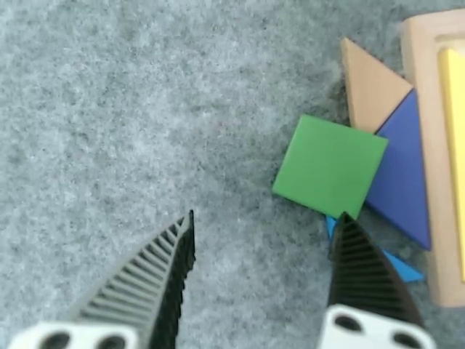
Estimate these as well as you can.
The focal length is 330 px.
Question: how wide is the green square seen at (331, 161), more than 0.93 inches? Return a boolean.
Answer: true

